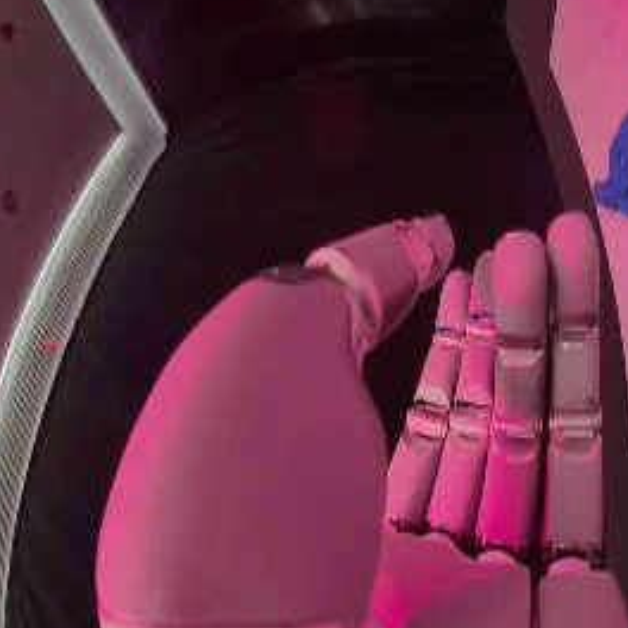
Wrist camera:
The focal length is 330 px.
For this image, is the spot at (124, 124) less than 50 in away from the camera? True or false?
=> false
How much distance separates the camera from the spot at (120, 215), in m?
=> 1.339 m
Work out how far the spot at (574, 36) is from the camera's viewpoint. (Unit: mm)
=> 212 mm
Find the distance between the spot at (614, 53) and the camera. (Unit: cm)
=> 14.8 cm
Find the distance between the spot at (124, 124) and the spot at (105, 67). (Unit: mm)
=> 457 mm
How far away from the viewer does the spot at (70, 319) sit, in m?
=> 1.135 m
